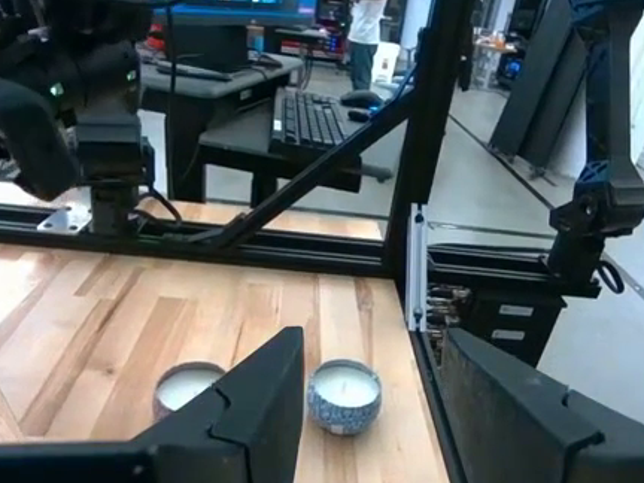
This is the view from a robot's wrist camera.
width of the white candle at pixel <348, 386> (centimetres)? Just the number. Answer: 5
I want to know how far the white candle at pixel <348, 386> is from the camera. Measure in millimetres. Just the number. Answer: 397
